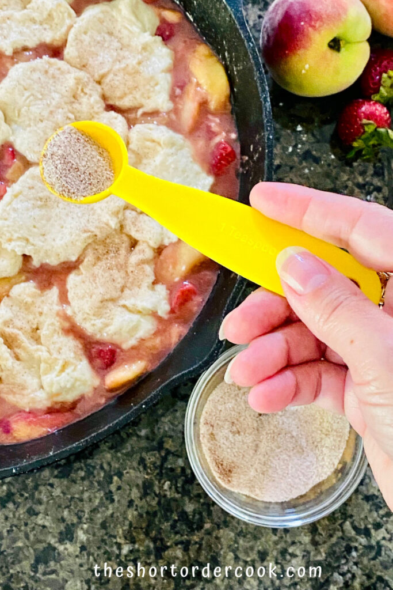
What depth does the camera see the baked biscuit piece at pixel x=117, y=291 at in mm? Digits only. 392
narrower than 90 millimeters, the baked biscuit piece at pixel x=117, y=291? Yes
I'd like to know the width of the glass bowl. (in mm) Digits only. 85
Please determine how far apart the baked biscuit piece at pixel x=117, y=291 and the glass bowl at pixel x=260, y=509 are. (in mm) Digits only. 129
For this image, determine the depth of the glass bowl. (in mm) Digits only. 406
